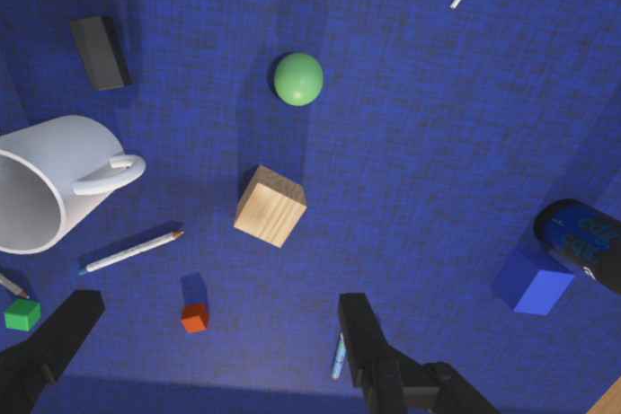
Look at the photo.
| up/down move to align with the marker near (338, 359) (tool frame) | down: 0.285 m |
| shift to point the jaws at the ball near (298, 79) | right: 0.036 m and up: 0.062 m |
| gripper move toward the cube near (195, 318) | left: 0.076 m, down: 0.194 m and forward: 0.184 m |
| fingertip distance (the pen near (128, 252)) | 0.268 m |
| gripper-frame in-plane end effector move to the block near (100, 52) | left: 0.118 m and up: 0.081 m |
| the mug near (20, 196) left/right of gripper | left |
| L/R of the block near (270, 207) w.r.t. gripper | right |
